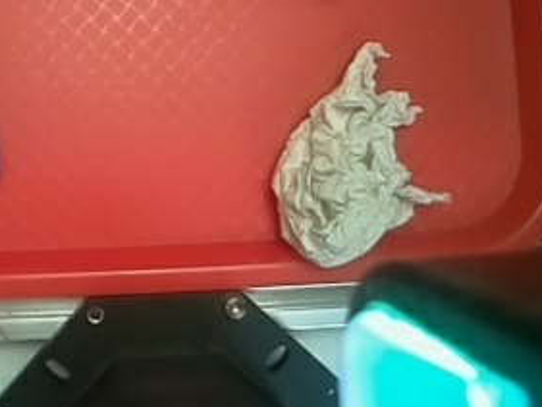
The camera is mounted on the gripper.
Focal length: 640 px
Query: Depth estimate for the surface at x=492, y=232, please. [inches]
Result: Depth: 12.4 inches.
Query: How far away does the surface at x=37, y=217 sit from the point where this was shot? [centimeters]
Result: 27.0 centimeters.
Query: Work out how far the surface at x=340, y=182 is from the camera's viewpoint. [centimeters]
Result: Roughly 27.1 centimeters from the viewpoint.
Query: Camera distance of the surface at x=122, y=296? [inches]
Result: Depth: 10.7 inches.
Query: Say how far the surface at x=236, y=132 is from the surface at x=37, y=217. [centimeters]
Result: Roughly 9.7 centimeters in a straight line.
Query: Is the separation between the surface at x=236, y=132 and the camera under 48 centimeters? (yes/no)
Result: yes
